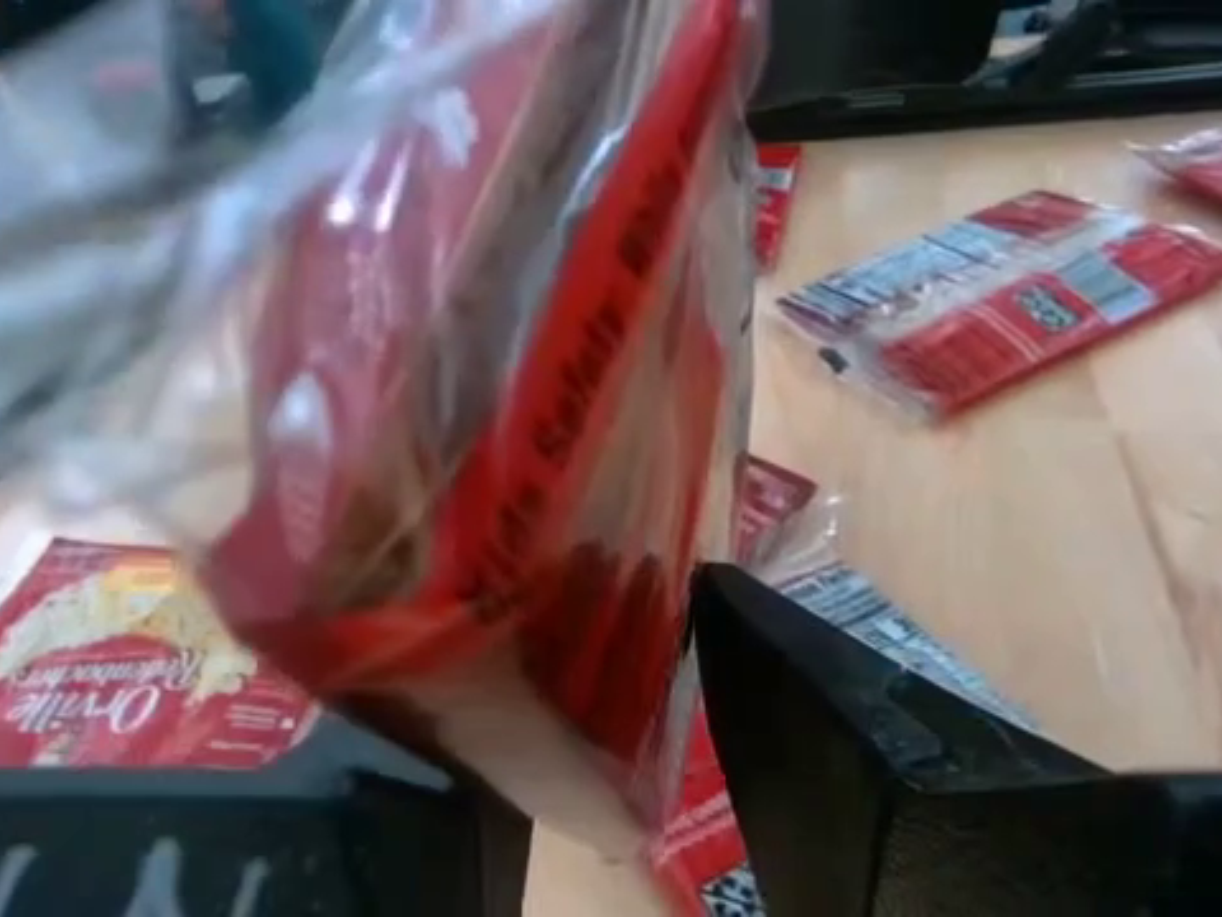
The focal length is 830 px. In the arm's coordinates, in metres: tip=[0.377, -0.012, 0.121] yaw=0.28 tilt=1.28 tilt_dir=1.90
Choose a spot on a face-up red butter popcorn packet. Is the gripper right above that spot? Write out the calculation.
Face-up red butter popcorn packet: pixel (103, 676)
Spot straight below the gripper: below the image
Offset right in the image ≈ -0.176 m
Offset up in the image ≈ 0.097 m
Image right, in the arm's axes = (cos(yaw), sin(yaw)) = (cos(0.28), sin(0.28)) = (0.961, 0.276)
Image up, in the arm's axes = (-sin(yaw), cos(yaw)) = (-0.276, 0.961)
Move = offset right × image right + offset up × image up = -0.176 × (0.961, 0.276) + 0.097 × (-0.276, 0.961) = (-0.196, 0.045) m
New position = tip + move = (0.377, -0.012) + (-0.196, 0.045) = (0.181, 0.033) m
Length of the move = √((-0.196)² + 0.045²) = 0.201 m
Lined up (within 0.02 m)? 0.201 ≥ 0.02, so no
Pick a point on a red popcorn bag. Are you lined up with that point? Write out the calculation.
Red popcorn bag: pixel (991, 296)
Spot straight below the gripper: below the image
Offset right in the image ≈ 0.164 m
Offset up in the image ≈ 0.245 m
Image right, in the arm's axes = (cos(yaw), sin(yaw)) = (cos(0.28), sin(0.28)) = (0.961, 0.276)
Image up, in the arm's axes = (-sin(yaw), cos(yaw)) = (-0.276, 0.961)
Move = offset right × image right + offset up × image up = 0.164 × (0.961, 0.276) + 0.245 × (-0.276, 0.961) = (0.090, 0.281) m
New position = tip + move = (0.377, -0.012) + (0.090, 0.281) = (0.467, 0.269) m
Length of the move = √(0.090² + 0.281²) = 0.295 m
Lined up (within 0.02 m)? 0.295 ≥ 0.02, so no
